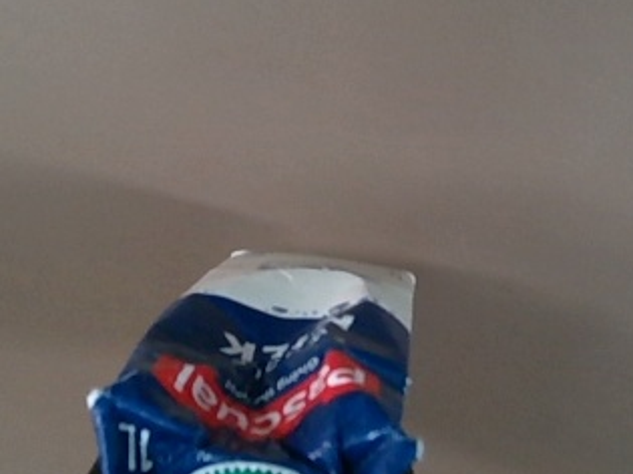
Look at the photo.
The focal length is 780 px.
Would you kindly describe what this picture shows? A crumpled blue and white Pascual carton with a red brand label appears upside down at the bottom of the view, against a plain greyish-brown surface.
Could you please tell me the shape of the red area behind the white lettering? A curved band
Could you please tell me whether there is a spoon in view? No, there is no spoon in view.
Looking at this photo, what's the depth of the spot at pixel (x=328, y=73)? Roughly is fine. Tell me briefly. Roughly 38cm.
